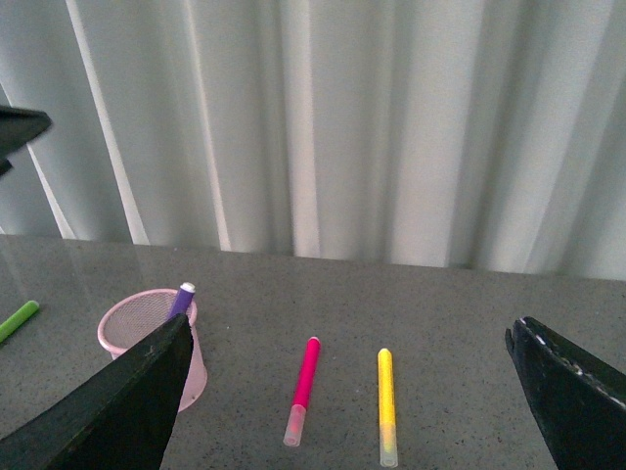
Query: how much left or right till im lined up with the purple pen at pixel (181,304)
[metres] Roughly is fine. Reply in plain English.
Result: The side-to-side move that centers the gripper on the purple pen at pixel (181,304) is 0.14 metres left.
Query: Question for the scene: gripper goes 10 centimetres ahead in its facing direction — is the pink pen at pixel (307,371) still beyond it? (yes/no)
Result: Yes
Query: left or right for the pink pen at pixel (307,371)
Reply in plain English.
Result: The pink pen at pixel (307,371) is positioned to the gripper's left.
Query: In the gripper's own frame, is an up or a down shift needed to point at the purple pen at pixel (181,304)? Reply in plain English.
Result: To aim directly at the purple pen at pixel (181,304), the end effector must shift, in its own frame, down.
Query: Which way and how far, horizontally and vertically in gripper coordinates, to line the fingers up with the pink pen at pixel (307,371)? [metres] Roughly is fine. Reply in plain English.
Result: To line the gripper up with the pink pen at pixel (307,371) in its own frame, it should move 0.01 metres left and 0.27 metres down.
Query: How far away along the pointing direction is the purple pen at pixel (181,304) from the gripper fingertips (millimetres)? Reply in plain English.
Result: Projected onto the approach axis, the distance from the fingertips to the purple pen at pixel (181,304) comes to 220 millimetres.
